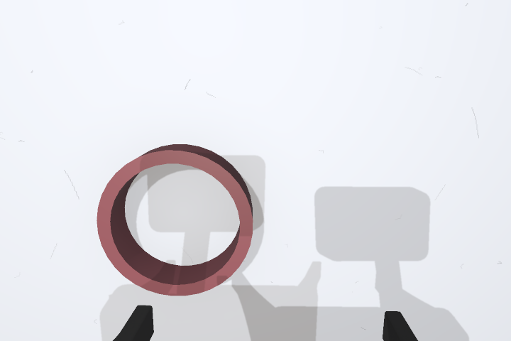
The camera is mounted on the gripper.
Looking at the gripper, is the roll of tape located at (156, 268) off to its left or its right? Left.
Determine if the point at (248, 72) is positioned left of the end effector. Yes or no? Yes.
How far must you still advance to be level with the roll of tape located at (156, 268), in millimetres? Around 85 mm.
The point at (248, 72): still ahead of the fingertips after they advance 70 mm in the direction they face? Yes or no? Yes.
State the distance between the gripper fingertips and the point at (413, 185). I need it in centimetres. Around 14.5 cm.
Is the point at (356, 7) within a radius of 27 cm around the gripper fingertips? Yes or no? Yes.
